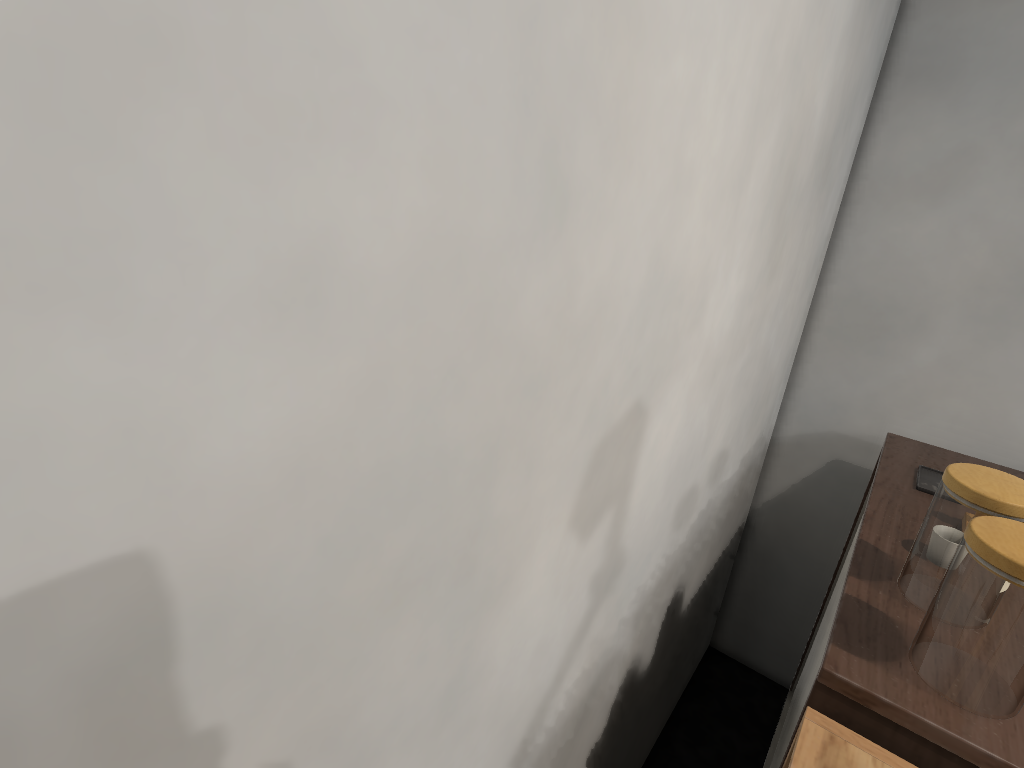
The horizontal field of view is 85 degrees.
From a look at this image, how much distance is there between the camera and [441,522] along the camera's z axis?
358mm

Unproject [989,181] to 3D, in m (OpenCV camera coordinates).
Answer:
(0.944, -0.400, 1.103)

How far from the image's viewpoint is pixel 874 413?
1319 mm

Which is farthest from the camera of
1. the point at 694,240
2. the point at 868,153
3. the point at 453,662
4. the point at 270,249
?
the point at 868,153

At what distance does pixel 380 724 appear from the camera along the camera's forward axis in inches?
14.57

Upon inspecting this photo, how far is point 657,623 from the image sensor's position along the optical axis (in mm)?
1004

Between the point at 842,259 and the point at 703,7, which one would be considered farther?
the point at 842,259

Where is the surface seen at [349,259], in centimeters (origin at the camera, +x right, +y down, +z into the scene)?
(-7.0, -5.4, 24.2)

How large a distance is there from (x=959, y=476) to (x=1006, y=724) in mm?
259

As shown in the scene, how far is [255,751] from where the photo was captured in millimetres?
284

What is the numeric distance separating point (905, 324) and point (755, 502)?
587 mm

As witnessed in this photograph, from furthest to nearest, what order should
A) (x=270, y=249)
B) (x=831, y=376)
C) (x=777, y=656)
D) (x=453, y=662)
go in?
(x=777, y=656), (x=831, y=376), (x=453, y=662), (x=270, y=249)

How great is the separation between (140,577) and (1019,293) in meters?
1.489

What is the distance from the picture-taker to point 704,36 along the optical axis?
1.491 feet

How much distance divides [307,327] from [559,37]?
0.216m

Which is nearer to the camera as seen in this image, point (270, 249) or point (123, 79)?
point (123, 79)

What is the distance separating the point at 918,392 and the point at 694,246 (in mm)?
1005

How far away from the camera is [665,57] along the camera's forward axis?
41.3 centimetres

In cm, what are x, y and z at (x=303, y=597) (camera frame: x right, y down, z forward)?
(-10.4, 10.7, 27.9)

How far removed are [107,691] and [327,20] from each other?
0.263 meters

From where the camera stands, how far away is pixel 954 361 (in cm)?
120.5

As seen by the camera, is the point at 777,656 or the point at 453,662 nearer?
the point at 453,662

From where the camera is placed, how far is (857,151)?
121.8 centimetres
